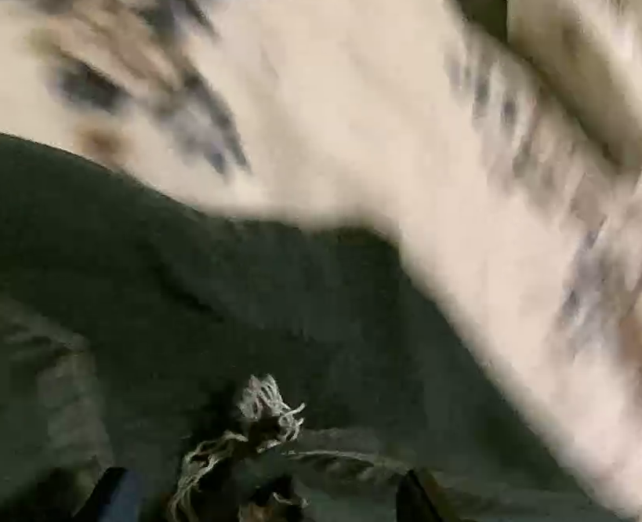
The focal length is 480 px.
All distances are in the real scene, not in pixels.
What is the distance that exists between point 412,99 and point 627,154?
1.144 feet

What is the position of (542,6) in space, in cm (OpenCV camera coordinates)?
(17.8, -20.9, 31.5)

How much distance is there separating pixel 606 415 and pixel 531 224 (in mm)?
132

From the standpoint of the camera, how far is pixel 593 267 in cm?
29.9

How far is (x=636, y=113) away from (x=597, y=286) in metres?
0.212

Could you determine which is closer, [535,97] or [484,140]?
[484,140]

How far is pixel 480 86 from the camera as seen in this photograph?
0.278 meters

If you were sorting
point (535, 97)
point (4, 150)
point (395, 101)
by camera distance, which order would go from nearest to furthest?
point (4, 150), point (395, 101), point (535, 97)

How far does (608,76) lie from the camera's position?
34.9cm

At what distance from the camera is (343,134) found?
0.627ft

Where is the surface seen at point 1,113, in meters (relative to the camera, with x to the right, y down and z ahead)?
(-0.093, -0.050, 0.117)

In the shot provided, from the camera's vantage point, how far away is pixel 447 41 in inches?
10.89

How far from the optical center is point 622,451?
26.7 centimetres

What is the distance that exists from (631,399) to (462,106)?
0.780 feet

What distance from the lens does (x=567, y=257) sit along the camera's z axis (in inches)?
10.84

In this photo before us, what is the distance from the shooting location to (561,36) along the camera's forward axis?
0.333 metres

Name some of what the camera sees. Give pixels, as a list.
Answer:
- dark green pants (9, 253)
- frayed grey drawstring (232, 520)
